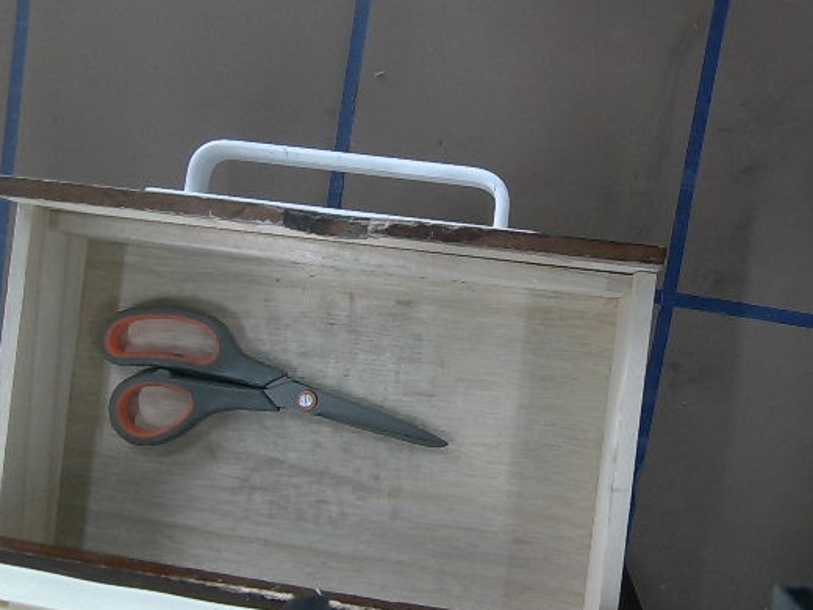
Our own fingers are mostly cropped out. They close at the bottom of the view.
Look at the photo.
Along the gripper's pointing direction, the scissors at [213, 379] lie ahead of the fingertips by 9.5 inches.
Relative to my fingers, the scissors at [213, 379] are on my left.
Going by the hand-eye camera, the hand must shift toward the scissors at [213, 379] up.
